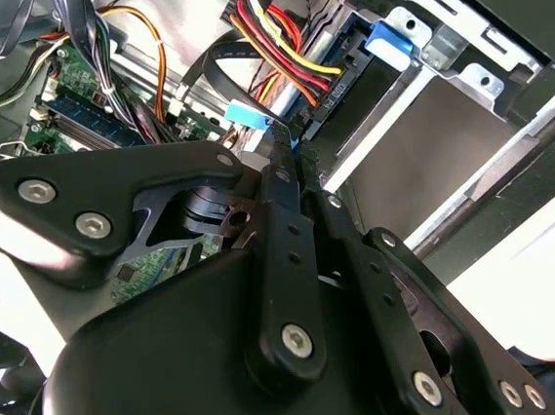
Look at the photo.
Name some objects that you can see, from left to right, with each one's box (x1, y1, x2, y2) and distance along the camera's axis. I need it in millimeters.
- green circuit board: [23, 123, 79, 155]; 326 mm
- blue memory slot: [47, 95, 143, 147]; 297 mm
- green circuit board: [57, 47, 106, 107]; 300 mm
- green circuit board: [111, 235, 221, 304]; 393 mm

